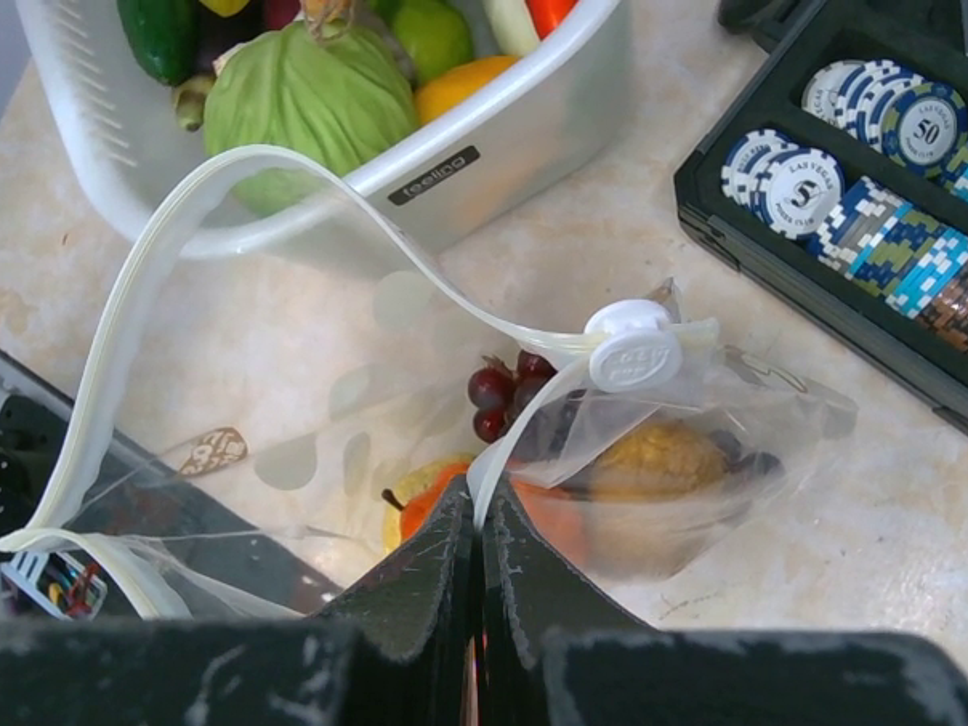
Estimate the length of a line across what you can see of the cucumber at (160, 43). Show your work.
Real span ≈ 3.5 cm
Edges: (129, 43), (197, 43)
Span in pixels = 197 - 129 = 68 px
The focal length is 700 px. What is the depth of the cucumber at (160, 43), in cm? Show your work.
Distance from the camera = focal length * real span / span in pixels = 700 * 3.5 / 68 = 36.0 cm
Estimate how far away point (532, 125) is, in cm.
30.6
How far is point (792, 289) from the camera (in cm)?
32.2
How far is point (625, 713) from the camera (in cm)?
3.1
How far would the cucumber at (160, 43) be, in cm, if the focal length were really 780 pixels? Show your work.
Distance from the camera = focal length * real span / span in pixels = 780 * 3.5 / 68 = 40.1 cm
